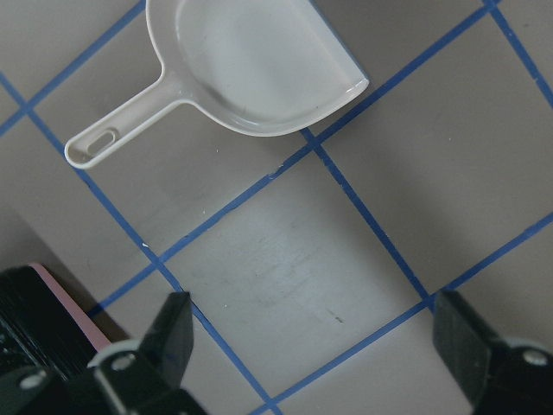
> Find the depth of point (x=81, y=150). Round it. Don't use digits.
Forty-six centimetres
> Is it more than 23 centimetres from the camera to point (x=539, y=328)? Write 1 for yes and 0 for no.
1
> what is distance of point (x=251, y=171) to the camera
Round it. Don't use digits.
Forty-seven centimetres
